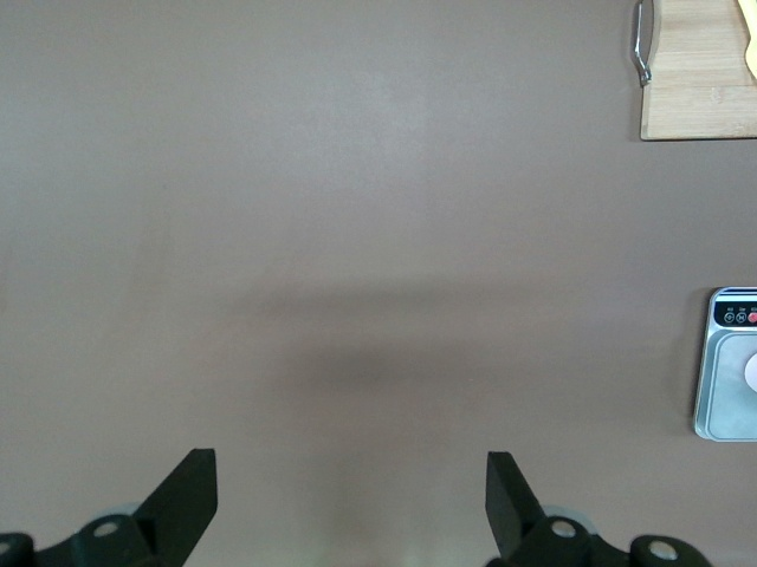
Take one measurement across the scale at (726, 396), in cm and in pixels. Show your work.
Physical span ≈ 19.6 cm
Edges: (725, 288), (725, 441)
Apparent span = 441 − 288 = 153 px
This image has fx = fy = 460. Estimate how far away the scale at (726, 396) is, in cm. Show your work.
Distance = focal length × physical span / apparent span = 460 × 19.6 / 153 = 58.9 cm
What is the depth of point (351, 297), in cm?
57.8
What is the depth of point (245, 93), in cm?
53.0
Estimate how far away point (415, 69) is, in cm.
52.2
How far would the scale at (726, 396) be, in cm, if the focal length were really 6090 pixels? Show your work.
Distance = focal length × physical span / apparent span = 6090 × 19.6 / 153 = 780.2 cm
